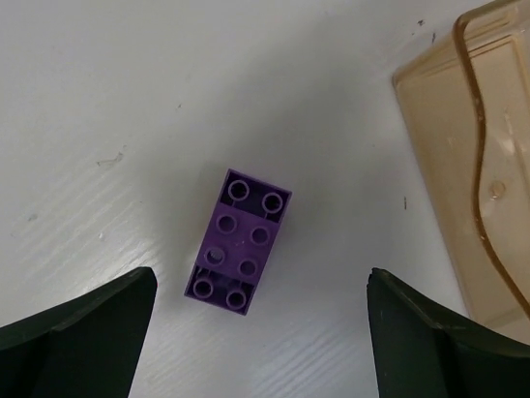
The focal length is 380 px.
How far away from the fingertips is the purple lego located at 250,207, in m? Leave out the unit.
0.039
